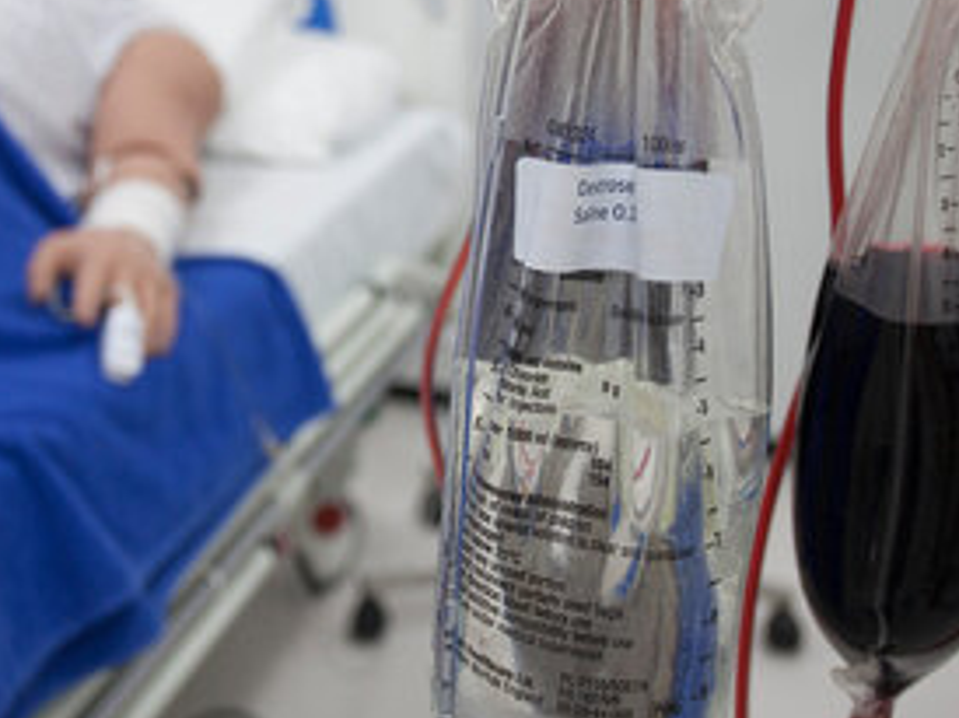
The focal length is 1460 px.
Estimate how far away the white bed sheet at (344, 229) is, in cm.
188.5
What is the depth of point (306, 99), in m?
2.045
